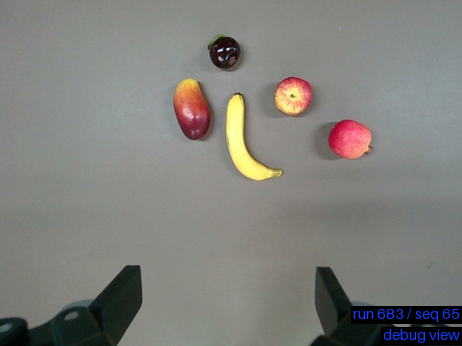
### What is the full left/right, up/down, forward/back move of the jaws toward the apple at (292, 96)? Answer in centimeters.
9.6 to the right, 16.6 up, 40.7 forward

